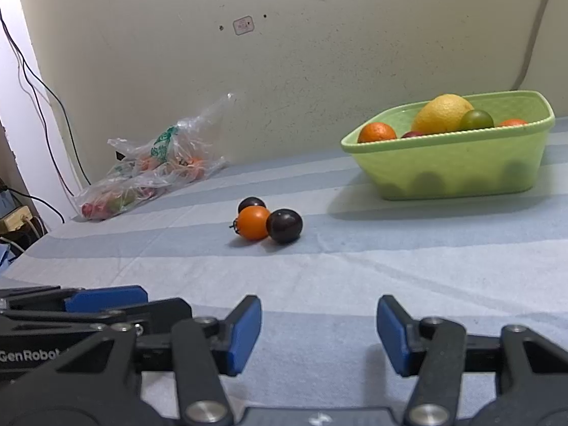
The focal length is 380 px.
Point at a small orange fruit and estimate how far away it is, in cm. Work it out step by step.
Position in the image: (250, 224)
Edge pixels: (249, 240), (253, 206)
Size in the image = √((253 - 249)² + (240 - 206)²) = 34 px
Physical size ≈ 2.8 cm
Depth = focal length × physical size / size in the image = 380 × 2.8 / 34 = 31.3 cm
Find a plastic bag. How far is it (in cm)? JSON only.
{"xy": [180, 155], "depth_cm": 59.2}
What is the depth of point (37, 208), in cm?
67.5
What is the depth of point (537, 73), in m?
0.411
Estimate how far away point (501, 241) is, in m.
0.209
